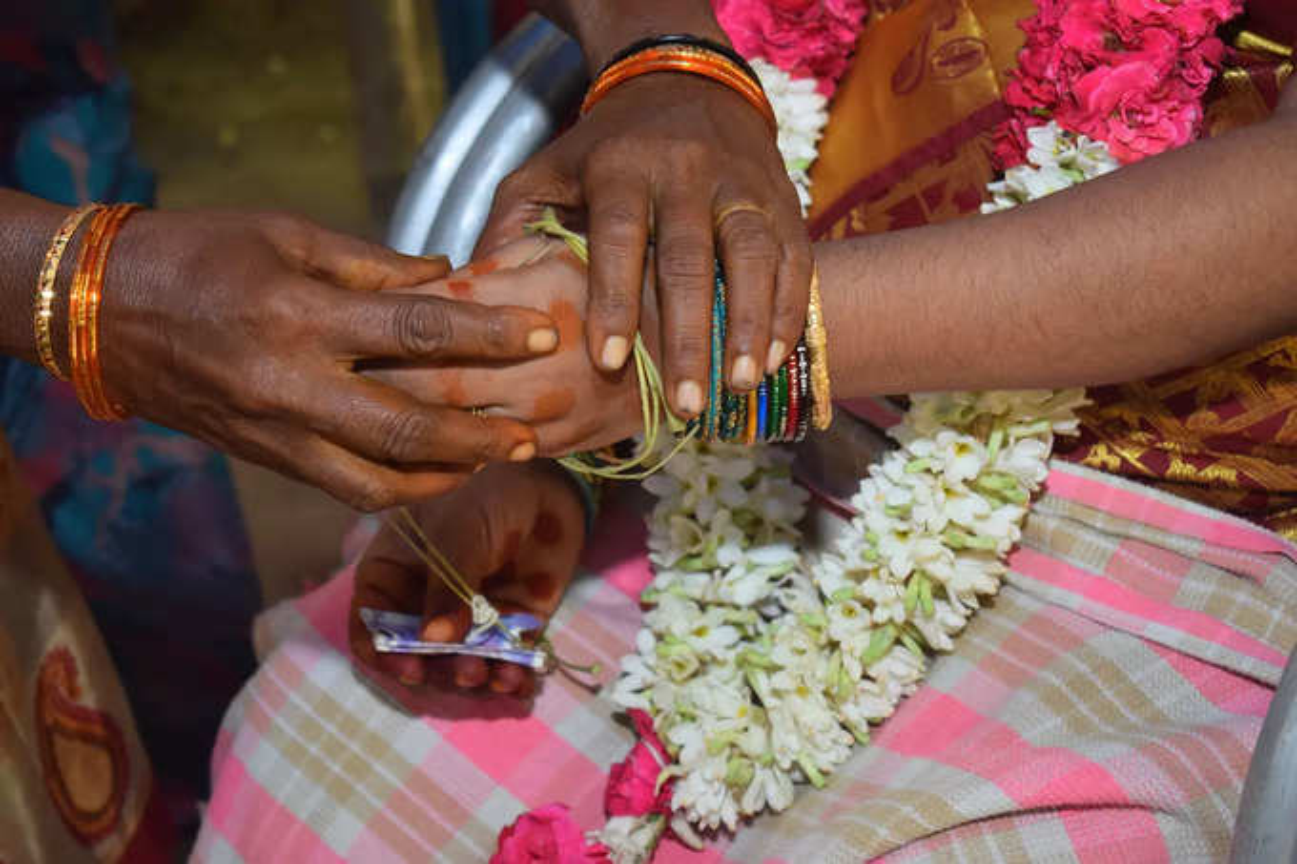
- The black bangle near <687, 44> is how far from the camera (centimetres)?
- Roughly 70.2 centimetres from the viewpoint.
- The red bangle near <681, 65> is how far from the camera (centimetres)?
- Roughly 69.9 centimetres from the viewpoint.
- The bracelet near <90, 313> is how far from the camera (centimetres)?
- Roughly 61.8 centimetres from the viewpoint.
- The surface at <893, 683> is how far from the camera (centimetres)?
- Roughly 68.5 centimetres from the viewpoint.
